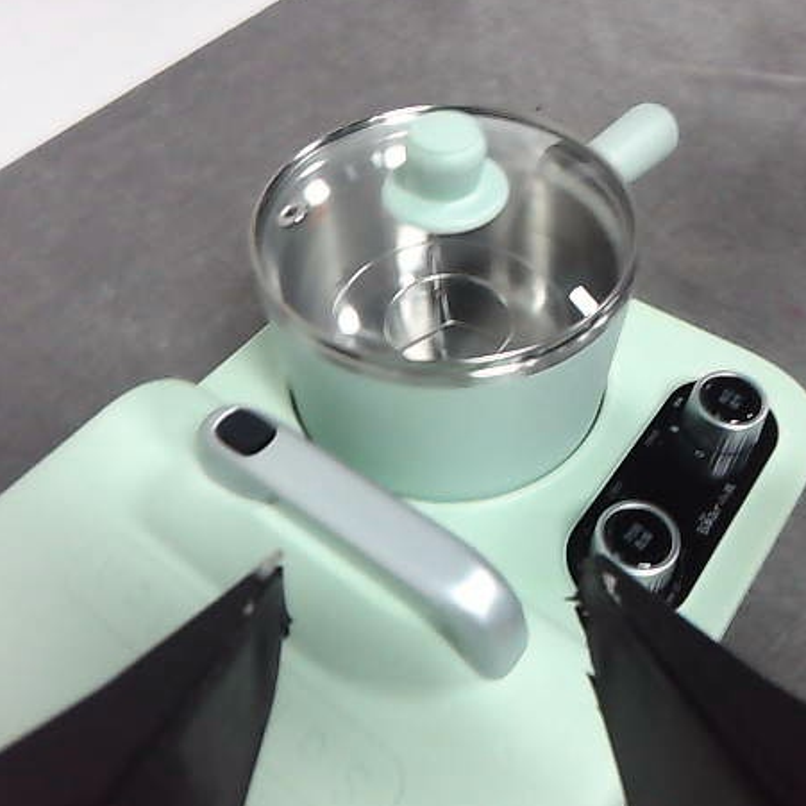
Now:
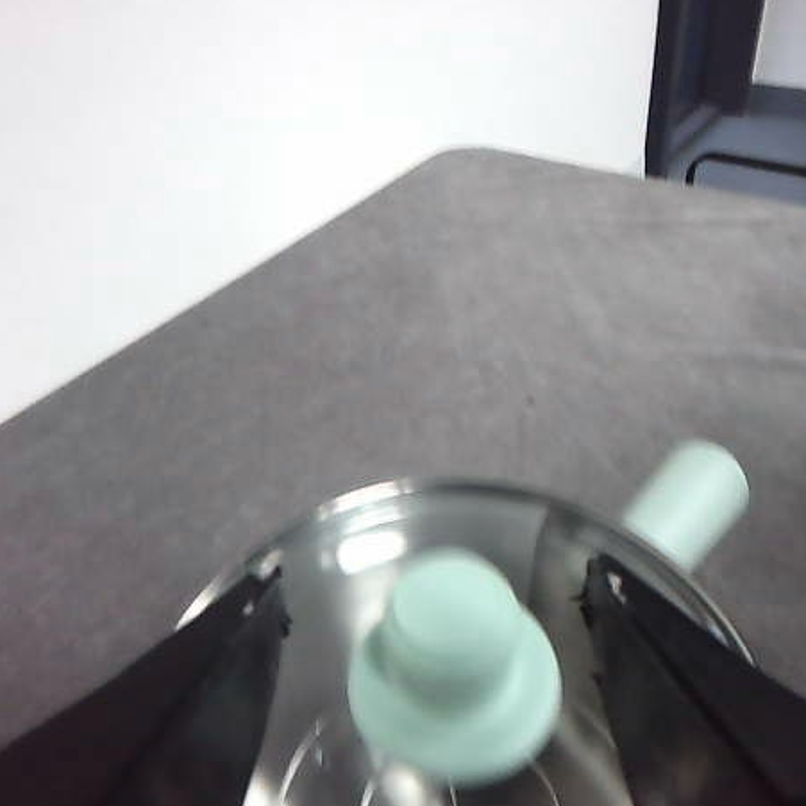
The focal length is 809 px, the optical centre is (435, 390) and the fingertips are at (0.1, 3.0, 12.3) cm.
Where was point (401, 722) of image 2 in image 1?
[412, 204]
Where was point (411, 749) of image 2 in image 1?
[416, 215]
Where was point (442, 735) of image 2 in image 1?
[435, 208]
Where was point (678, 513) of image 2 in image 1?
[624, 144]
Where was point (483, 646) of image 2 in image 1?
[462, 156]
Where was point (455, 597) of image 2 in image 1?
[449, 131]
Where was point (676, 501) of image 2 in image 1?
[624, 136]
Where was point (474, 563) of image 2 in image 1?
[466, 117]
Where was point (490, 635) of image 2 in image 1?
[467, 151]
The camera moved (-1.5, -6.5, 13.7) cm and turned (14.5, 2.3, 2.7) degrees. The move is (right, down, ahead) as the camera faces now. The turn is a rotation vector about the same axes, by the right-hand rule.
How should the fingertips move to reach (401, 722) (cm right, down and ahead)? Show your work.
Same point in image 1: (412, 204)
Lens distortion: small
With the camera's turn undone = (412, 204) rotated by (-14.5, -2.3, -2.7) degrees = (376, 414)
Parallax in y = 414 - 722 = -308 px
Pixels from centre = 414 - 390 = 24 px
Depth = (focal length * move down - pixels from centre * move ahead) / parallax = (809 * (-6.5) - 24 * 13.7) / (-308) = (-5258.5 - 328.8) / (-308) = -5587.3 / (-308) = 18.1 cm
Right of the camera = (x - centre x) * depth / focal length = (401 - 435) * 18.1 / 809 = -0.8 cm
Down from the camera = (y - centre y) * depth / focal length = (722 - 390) * 18.1 / 809 = 7.4 cm
From the fingertips = (right, down, depth) - fingertips = (-0.8, 7.4, 18.1) - (0.1, 3.0, 12.3) = (-0.9, 4.4, 5.8) cm
Between the fingers? no
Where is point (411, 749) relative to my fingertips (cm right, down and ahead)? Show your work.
Same point in image 1: (416, 215)
Lens distortion: small
With the camera's turn undone = (416, 215) rotated by (-14.5, -2.3, -2.7) degrees = (381, 424)
Parallax in y = 424 - 749 = -325 px
Pixels from centre = 424 - 390 = 34 px
Depth = (focal length * move down - pixels from centre * move ahead) / parallax = (809 * (-6.5) - 34 * 13.7) / (-325) = (-5258.5 - 465.8) / (-325) = -5724.3 / (-325) = 17.6 cm
Right of the camera = (x - centre x) * depth / focal length = (411 - 435) * 17.6 / 809 = -0.5 cm
Down from the camera = (y - centre y) * depth / focal length = (749 - 390) * 17.6 / 809 = 7.8 cm
From the fingertips = (right, down, depth) - fingertips = (-0.5, 7.8, 17.6) - (0.1, 3.0, 12.3) = (-0.6, 4.8, 5.3) cm
Between the fingers? no
